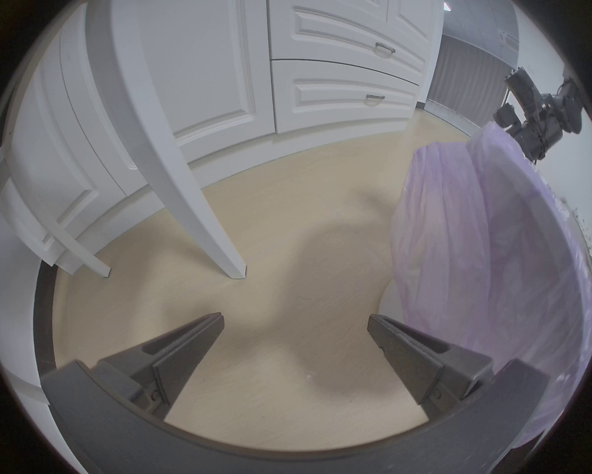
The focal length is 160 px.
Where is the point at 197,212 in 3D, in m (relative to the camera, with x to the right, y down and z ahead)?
(-0.084, -0.022, 0.123)

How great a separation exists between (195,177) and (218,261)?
0.937ft

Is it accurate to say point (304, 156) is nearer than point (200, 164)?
No

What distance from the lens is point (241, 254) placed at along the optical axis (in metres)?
0.277

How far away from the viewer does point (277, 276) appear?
0.253 metres

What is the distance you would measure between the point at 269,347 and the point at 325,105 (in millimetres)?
580

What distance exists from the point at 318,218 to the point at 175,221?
1.088ft

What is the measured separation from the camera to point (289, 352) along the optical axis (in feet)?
0.619

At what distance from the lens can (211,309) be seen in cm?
22.1

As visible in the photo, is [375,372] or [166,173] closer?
[166,173]

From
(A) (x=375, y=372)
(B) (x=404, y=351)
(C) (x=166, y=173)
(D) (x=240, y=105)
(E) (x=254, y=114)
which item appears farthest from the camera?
(E) (x=254, y=114)

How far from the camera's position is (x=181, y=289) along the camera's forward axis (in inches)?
9.31

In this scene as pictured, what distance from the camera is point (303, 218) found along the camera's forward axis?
0.322 meters

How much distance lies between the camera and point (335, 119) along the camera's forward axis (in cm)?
42.9

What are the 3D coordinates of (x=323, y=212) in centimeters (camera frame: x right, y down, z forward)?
(5.9, -5.4, 33.2)

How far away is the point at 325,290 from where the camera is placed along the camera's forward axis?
240 mm

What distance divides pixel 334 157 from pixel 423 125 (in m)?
1.127

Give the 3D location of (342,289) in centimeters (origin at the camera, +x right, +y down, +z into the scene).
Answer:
(7.4, 8.2, 24.1)

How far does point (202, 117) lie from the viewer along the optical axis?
0.253 metres

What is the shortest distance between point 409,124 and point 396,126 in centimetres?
35.5

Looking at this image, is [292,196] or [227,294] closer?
[227,294]

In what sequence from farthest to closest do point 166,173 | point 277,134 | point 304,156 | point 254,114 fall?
point 304,156 > point 277,134 > point 254,114 > point 166,173

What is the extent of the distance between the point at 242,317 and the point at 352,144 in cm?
62.6
